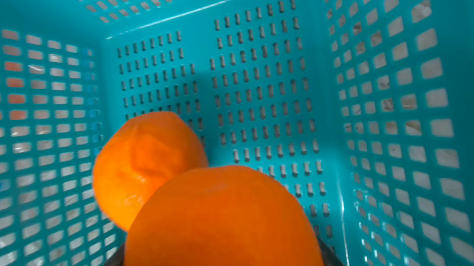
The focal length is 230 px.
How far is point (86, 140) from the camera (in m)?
0.213
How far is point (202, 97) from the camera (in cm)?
20.6
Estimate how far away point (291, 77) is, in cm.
18.8
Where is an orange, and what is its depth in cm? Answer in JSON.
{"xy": [211, 255], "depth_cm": 7.1}
